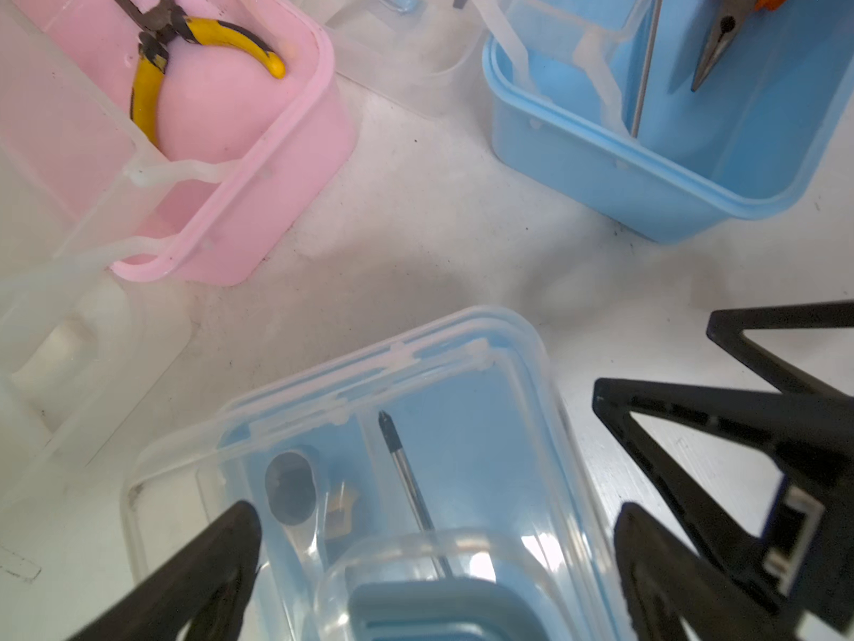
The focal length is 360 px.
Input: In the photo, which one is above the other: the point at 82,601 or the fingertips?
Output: the fingertips
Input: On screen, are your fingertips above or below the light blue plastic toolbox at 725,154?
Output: below
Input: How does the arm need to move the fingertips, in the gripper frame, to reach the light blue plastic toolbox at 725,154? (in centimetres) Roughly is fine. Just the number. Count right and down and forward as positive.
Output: [18, -7, 18]
